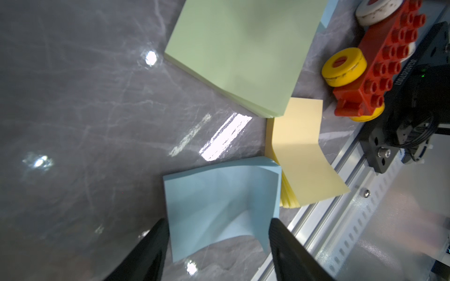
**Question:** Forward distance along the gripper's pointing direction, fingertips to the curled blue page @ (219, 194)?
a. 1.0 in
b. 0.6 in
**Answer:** b. 0.6 in

